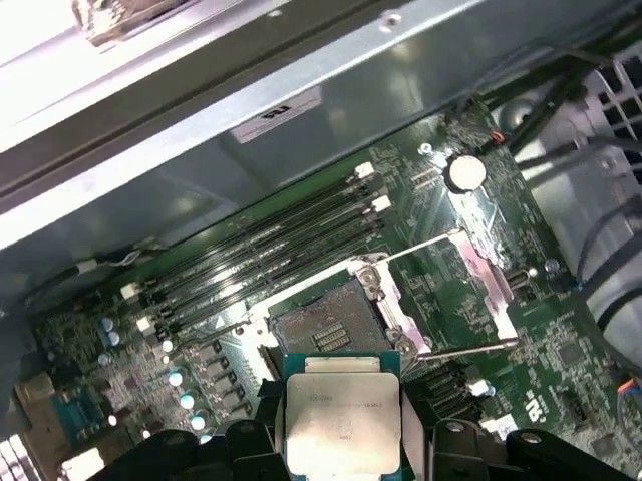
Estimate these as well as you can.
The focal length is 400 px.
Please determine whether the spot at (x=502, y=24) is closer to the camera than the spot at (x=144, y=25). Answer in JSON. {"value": true}
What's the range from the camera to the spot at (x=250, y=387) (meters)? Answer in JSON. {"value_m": 0.238}
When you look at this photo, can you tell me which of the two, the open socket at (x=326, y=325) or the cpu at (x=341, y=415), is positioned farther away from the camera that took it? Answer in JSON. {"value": "open socket"}
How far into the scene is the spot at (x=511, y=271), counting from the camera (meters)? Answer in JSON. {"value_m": 0.234}
